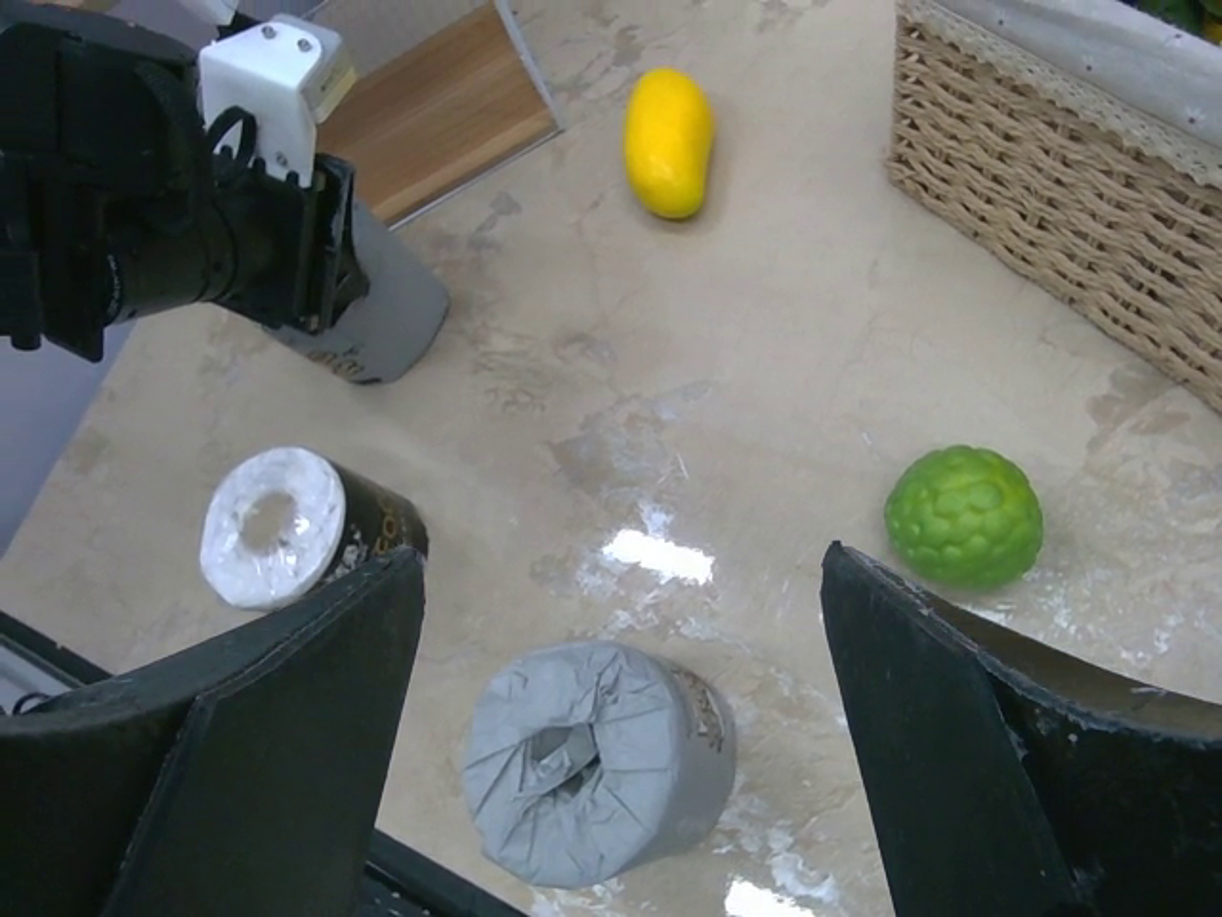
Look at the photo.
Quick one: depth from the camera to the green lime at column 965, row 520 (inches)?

14.0 in, roughly.

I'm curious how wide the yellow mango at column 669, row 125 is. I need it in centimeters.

6.1 cm wide.

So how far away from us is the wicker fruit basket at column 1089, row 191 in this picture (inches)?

The depth is 14.4 in.

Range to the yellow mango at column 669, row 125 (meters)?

It's 0.520 m away.

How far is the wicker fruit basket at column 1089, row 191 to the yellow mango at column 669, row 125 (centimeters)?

Close to 27.1 cm.

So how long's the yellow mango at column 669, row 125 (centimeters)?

About 11.1 cm.

